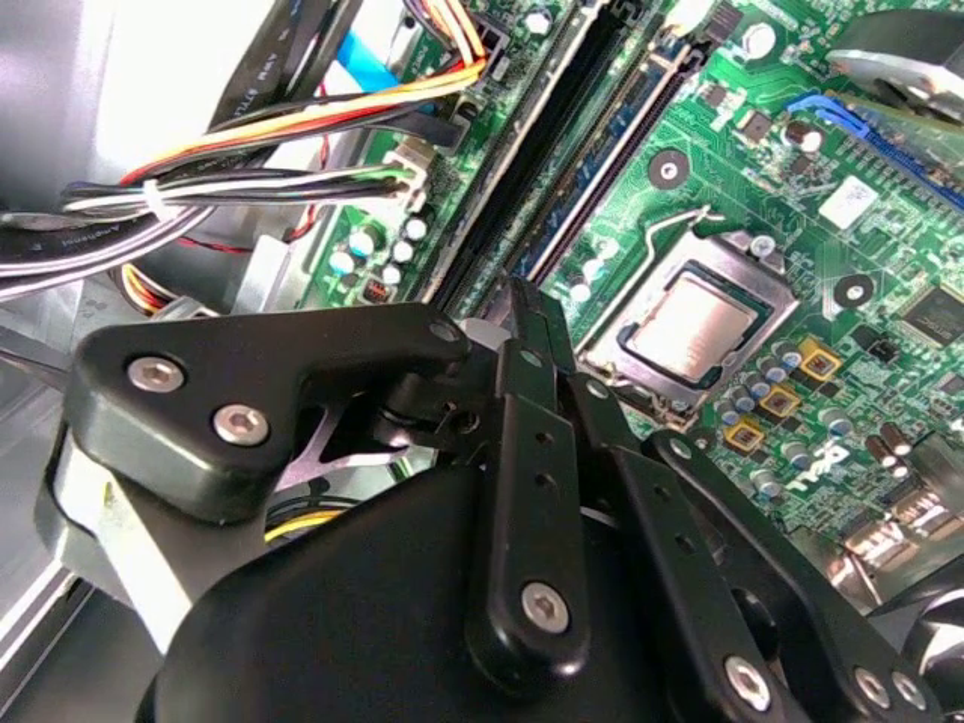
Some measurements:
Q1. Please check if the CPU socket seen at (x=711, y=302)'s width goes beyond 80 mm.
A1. nope

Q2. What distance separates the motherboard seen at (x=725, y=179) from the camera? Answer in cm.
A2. The depth of the motherboard seen at (x=725, y=179) is 18 cm.

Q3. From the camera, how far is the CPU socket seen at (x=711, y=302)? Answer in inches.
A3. The camera is separated from the CPU socket seen at (x=711, y=302) by 8 in.

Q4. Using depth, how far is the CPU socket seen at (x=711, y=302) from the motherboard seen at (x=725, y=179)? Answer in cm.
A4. The motherboard seen at (x=725, y=179) lies at a distance from the CPU socket seen at (x=711, y=302) of about 4 cm.

